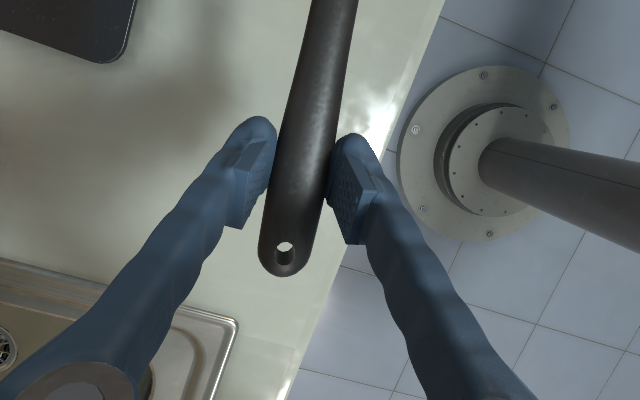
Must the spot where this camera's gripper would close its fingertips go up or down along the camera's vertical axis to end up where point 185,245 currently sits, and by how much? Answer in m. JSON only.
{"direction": "down", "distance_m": 0.029}

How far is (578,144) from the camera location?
1295 millimetres

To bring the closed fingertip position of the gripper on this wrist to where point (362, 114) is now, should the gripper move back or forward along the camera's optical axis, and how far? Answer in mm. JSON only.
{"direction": "forward", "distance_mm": 177}

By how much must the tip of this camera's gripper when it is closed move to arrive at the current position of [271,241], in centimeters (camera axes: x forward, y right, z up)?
(-0.1, -1.3, -3.5)

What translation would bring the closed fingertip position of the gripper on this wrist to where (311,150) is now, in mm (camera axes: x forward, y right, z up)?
(-11, 5, 3)

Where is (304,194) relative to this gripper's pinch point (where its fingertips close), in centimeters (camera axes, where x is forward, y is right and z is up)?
(-0.7, 0.2, -1.5)

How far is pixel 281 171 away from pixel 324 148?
2.0cm

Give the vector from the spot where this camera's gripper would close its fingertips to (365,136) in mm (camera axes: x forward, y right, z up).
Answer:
(183, 49, 39)

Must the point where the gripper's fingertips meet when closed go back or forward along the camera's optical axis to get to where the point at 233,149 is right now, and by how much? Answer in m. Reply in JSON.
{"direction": "back", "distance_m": 0.026}

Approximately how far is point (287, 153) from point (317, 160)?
0.013 m

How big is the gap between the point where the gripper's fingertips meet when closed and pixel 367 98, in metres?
0.194

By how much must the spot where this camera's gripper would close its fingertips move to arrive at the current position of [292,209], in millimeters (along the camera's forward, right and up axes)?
(-6, -3, -22)

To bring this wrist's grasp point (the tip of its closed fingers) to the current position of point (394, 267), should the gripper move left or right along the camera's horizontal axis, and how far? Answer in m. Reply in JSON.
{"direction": "right", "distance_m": 0.031}

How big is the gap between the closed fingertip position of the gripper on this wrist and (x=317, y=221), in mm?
28

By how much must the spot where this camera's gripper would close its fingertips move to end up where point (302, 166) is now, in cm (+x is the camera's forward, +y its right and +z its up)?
(-1.0, 0.1, -0.4)

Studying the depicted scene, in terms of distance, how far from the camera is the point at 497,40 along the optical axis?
1.185 m

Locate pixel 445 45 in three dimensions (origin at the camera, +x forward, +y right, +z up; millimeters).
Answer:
(1174, 365, 449)

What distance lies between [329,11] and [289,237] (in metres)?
0.091

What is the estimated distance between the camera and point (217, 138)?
1.134 feet

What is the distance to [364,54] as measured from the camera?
34.1 centimetres
